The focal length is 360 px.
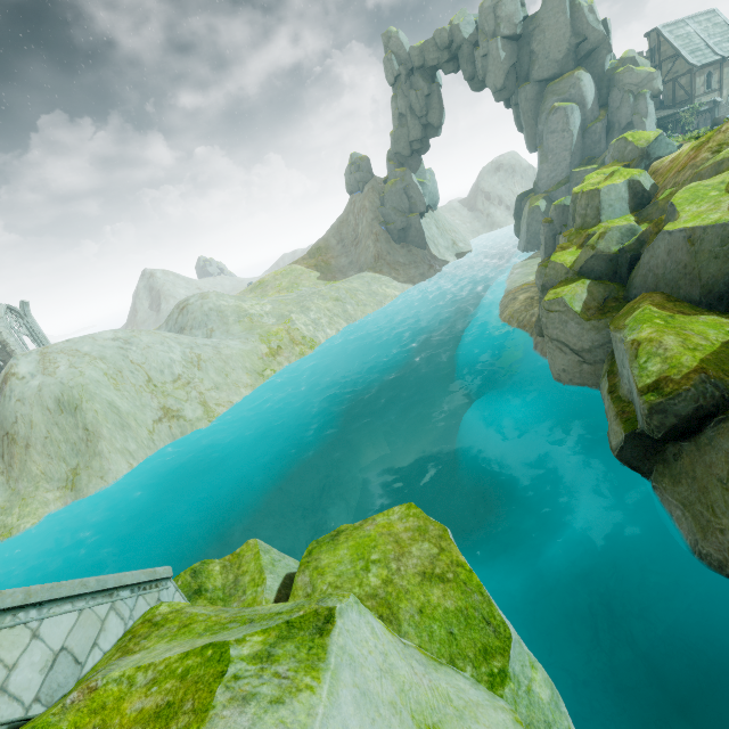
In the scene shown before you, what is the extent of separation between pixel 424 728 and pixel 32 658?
400cm

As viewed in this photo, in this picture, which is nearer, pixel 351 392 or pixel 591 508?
pixel 591 508

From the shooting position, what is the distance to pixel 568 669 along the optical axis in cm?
954

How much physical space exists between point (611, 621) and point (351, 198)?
5989 centimetres

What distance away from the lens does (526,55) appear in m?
42.0

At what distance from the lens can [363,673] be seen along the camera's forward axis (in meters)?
3.79

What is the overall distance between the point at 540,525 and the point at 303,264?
4913 cm

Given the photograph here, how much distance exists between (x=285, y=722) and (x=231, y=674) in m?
0.66

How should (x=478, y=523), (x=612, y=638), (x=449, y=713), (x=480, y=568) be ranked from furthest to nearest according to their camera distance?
(x=478, y=523) > (x=480, y=568) > (x=612, y=638) > (x=449, y=713)

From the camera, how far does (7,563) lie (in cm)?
1964

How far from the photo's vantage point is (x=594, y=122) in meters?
40.7

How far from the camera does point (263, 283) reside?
53500 mm

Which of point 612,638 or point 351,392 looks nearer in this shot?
point 612,638

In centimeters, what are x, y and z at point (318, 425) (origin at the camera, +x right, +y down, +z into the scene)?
(-366, 484, 2894)

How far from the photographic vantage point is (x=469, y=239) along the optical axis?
70.4m

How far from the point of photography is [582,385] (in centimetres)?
1656

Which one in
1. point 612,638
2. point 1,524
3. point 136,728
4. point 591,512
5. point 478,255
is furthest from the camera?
point 478,255

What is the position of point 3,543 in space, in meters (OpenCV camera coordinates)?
(-20.26, 10.08, 20.48)

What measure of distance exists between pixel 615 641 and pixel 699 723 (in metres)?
1.94

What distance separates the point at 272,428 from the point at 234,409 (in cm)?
357

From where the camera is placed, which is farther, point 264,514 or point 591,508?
point 264,514

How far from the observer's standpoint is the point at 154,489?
24.0m

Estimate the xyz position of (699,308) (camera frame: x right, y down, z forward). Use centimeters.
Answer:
(1080, -182, 1173)
